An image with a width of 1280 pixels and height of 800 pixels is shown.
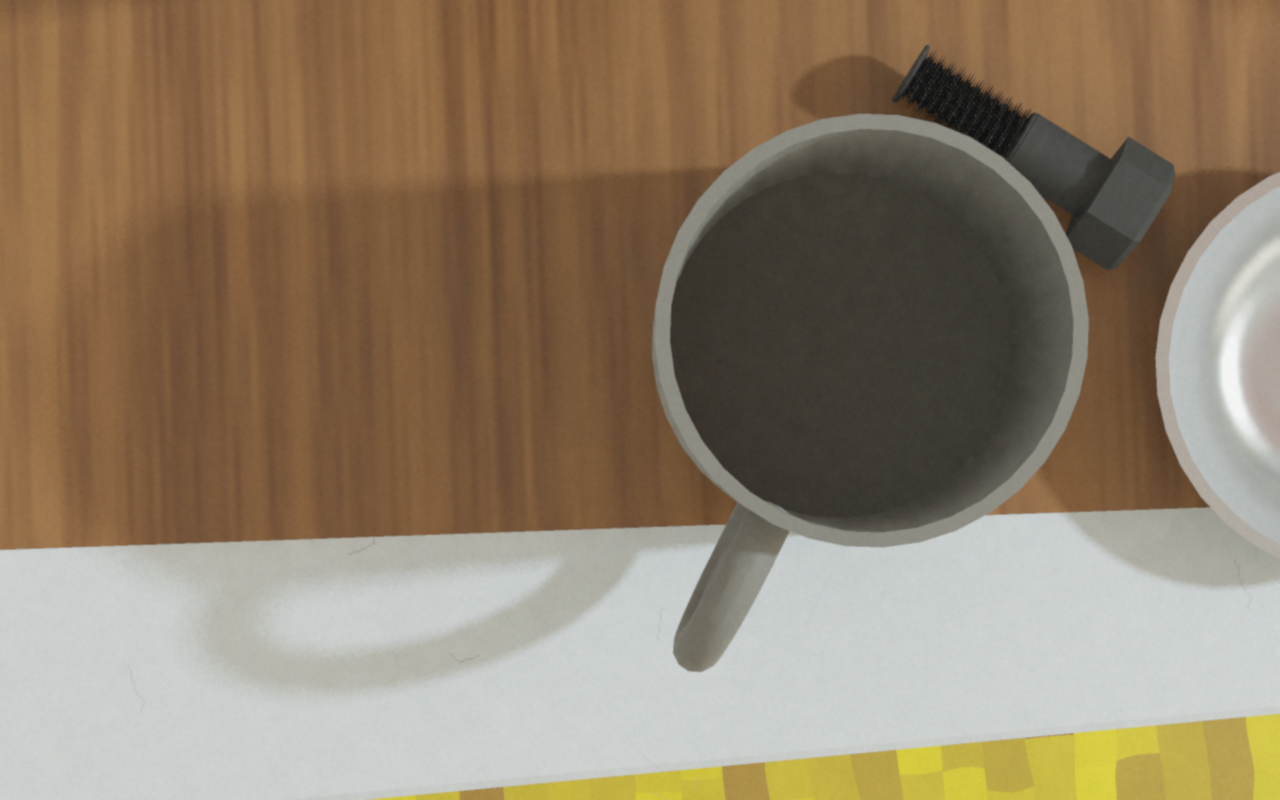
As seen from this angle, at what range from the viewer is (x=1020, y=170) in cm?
66.4

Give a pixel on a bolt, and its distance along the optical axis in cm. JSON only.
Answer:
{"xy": [1051, 160], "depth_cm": 66.1}

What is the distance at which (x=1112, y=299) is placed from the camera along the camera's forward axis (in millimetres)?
681

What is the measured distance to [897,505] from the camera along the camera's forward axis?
67.6cm

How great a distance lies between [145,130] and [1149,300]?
0.783 ft

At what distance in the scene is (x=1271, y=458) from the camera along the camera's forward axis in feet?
2.22

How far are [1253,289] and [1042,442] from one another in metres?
0.12

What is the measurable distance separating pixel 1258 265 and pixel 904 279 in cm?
8.2

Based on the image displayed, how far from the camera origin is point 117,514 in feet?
2.23

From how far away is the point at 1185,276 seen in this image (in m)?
0.66

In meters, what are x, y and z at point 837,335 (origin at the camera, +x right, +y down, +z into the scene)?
(0.046, -0.015, 0.677)

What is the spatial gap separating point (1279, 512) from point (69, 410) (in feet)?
0.92

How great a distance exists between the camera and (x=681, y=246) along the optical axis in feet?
1.90

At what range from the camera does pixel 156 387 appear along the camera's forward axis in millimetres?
680

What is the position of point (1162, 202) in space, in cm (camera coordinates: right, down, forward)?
(11.8, -4.5, 65.7)
